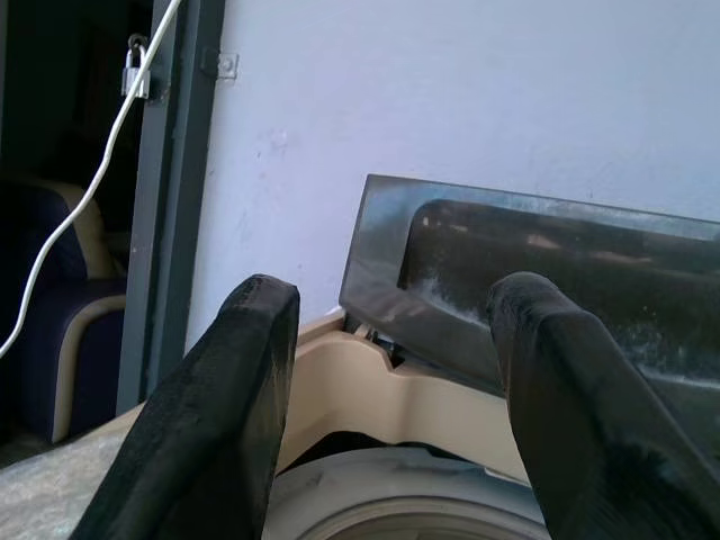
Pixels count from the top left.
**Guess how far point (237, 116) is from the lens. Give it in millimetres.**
638 millimetres

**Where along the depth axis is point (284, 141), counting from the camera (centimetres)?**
61.6 centimetres

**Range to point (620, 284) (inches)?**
13.4 inches

